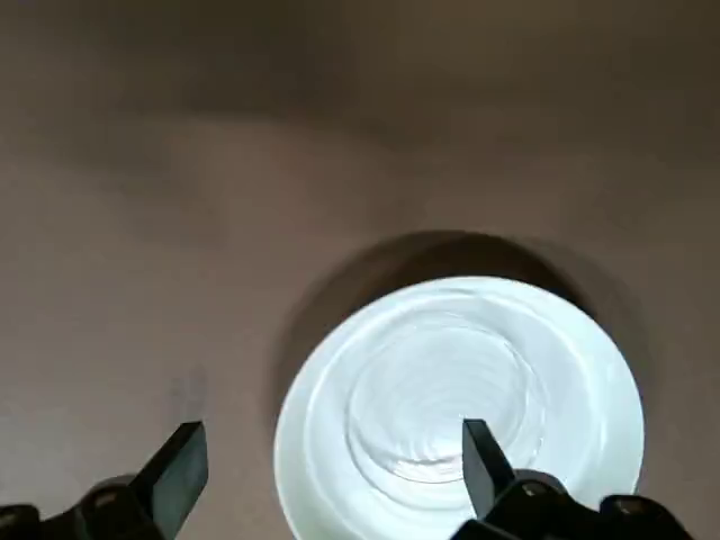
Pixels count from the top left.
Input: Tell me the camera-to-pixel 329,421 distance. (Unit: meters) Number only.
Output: 0.227
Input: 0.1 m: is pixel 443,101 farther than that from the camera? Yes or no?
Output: yes
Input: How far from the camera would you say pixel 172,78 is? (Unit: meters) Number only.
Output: 0.201
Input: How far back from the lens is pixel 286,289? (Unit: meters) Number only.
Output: 0.220
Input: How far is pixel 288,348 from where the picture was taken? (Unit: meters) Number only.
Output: 0.226
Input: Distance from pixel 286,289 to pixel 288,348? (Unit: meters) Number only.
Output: 0.031
